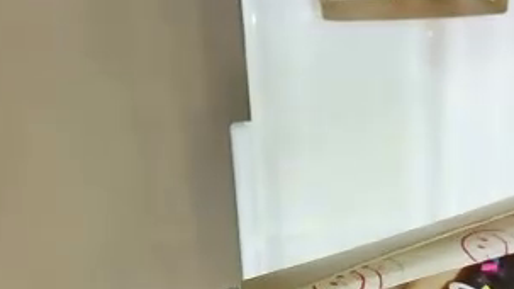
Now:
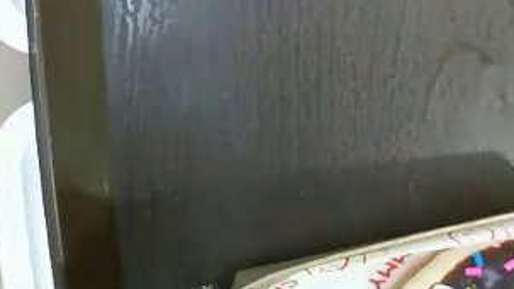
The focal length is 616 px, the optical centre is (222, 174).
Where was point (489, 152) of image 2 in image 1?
out of view
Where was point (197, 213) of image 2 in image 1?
out of view
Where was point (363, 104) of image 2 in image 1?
out of view
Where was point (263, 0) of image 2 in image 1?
out of view
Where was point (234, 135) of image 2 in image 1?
out of view
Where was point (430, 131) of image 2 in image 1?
out of view
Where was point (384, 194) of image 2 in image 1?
out of view
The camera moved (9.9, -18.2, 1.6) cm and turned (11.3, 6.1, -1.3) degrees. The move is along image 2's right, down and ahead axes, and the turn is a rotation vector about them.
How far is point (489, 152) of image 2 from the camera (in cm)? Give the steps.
Match in image 1: out of view, so can't triangulate
Estimated depth ~ 18.7 cm
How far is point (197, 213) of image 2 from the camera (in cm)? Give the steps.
Match in image 1: out of view, so can't triangulate
Estimated depth ~ 17.1 cm
